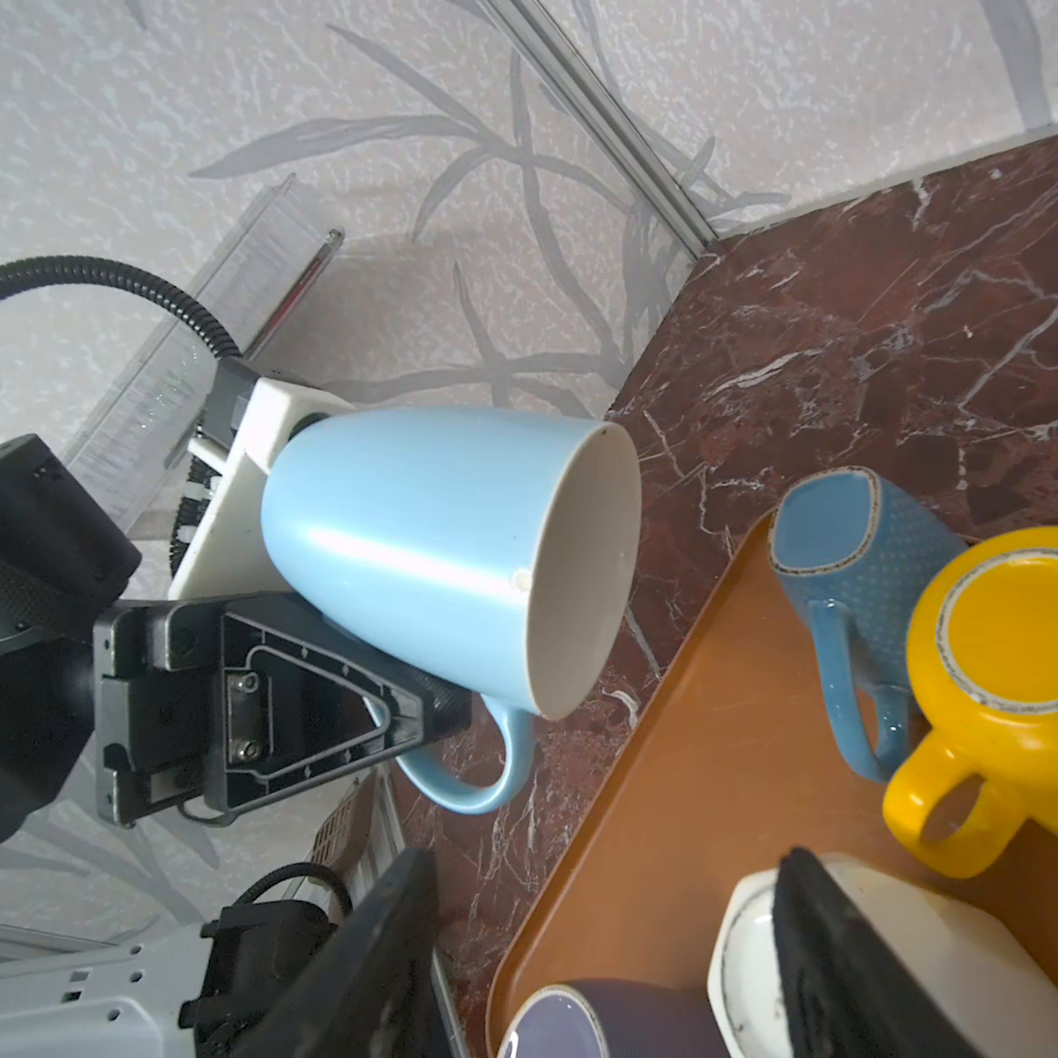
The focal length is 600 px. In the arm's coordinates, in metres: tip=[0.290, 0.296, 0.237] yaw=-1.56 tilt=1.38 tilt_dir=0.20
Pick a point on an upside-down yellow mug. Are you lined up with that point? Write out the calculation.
Upside-down yellow mug: pixel (1055, 677)
Spot straight below the gripper: below the picture
Gap right in the picture ~ 0.066 m
Gap up in the picture ~ 0.063 m
Picture right, in the arm's axes = (cos(yaw), sin(yaw)) = (cos(-1.56), sin(-1.56)) = (0.011, -1.000)
Picture up, in the arm's axes = (-sin(yaw), cos(yaw)) = (1.000, 0.011)
Move = gap right * picture right + gap up * picture up = 0.066 * (0.011, -1.000) + 0.063 * (1.000, 0.011) = (0.064, -0.065) m
Goal = tip + move = (0.290, 0.296) + (0.064, -0.065) = (0.354, 0.231) m
Length of the move = sqrt(0.064**2 + (-0.065)**2) = 0.091 m
Lined up (within 0.02 m)? 0.091 >= 0.02, so no
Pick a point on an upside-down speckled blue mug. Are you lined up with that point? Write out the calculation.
Upside-down speckled blue mug: pixel (853, 549)
Spot straight below the gripper: below the picture
Gap right in the picture ~ 0.030 m
Gap up in the picture ~ 0.133 m
Picture right, in the arm's axes = (cos(yaw), sin(yaw)) = (cos(-1.56), sin(-1.56)) = (0.011, -1.000)
Picture up, in the arm's axes = (-sin(yaw), cos(yaw)) = (1.000, 0.011)
Move = gap right * picture right + gap up * picture up = 0.030 * (0.011, -1.000) + 0.133 * (1.000, 0.011) = (0.133, -0.029) m
Goal = tip + move = (0.290, 0.296) + (0.133, -0.029) = (0.423, 0.267) m
Length of the move = sqrt(0.133**2 + (-0.029)**2) = 0.136 m
Lined up (within 0.02 m)? 0.136 >= 0.02, so no
